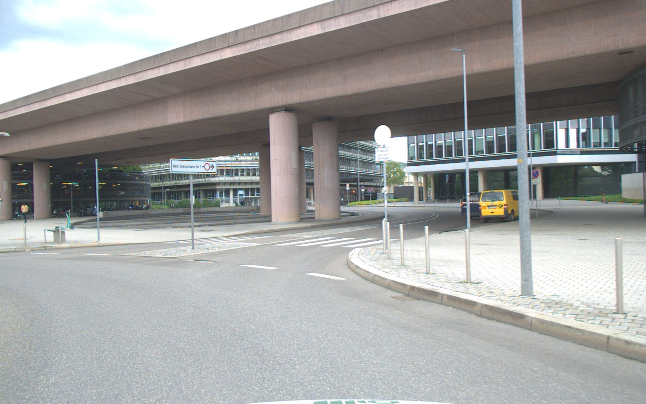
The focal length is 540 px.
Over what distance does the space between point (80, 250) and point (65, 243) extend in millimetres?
3308

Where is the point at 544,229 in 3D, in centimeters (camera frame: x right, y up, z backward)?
(995, -136, -2504)

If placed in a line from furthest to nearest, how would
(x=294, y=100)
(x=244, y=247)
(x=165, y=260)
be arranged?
(x=294, y=100) > (x=244, y=247) > (x=165, y=260)

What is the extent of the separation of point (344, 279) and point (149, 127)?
3933cm

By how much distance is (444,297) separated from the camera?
851cm

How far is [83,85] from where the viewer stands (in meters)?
45.9

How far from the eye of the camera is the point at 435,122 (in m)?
47.1

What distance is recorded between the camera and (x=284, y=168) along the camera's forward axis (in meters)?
37.7

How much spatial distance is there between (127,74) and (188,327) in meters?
38.6

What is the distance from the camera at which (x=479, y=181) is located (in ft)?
255

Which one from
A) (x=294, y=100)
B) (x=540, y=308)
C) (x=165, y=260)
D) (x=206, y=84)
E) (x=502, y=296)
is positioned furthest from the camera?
(x=206, y=84)

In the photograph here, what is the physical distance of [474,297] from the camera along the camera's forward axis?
26.3 ft

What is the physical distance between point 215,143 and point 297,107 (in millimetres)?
29144

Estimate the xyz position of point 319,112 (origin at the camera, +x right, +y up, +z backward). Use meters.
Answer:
(-0.67, 6.04, -39.89)

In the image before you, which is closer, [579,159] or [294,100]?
[294,100]

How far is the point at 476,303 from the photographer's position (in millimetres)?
7775

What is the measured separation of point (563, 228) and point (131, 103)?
37.5 m

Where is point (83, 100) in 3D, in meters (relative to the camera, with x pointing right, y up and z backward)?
(-21.40, 8.13, -47.47)

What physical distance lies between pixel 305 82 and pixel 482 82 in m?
11.6

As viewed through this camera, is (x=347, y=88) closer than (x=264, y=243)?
No

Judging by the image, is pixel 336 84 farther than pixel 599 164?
No

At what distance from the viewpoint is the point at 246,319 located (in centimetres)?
760

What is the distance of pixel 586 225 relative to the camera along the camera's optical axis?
26.9 meters
